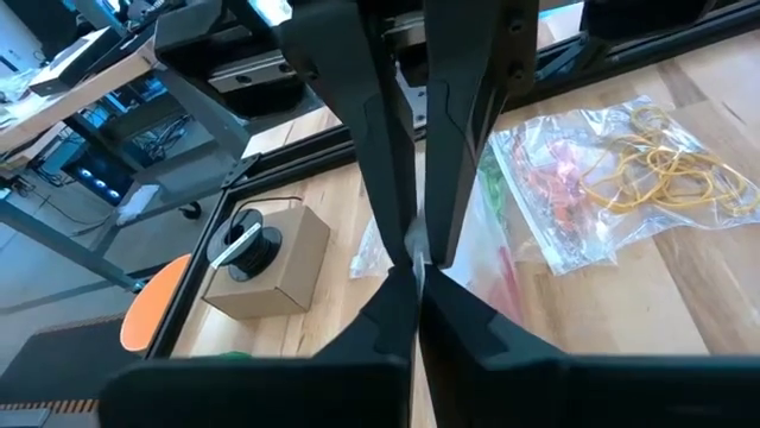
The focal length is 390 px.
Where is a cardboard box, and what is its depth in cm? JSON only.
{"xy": [276, 295], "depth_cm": 36.9}
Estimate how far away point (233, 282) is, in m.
0.390
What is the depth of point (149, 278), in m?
2.223
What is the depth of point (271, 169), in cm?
59.1
